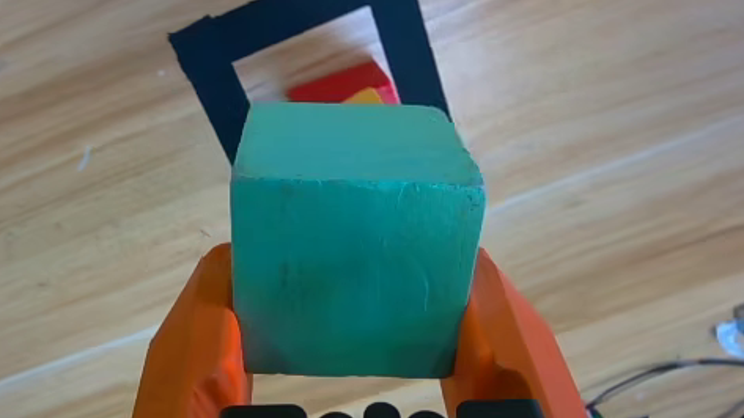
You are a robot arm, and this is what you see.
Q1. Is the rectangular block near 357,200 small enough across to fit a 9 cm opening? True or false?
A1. true

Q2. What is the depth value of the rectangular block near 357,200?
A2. 97 mm

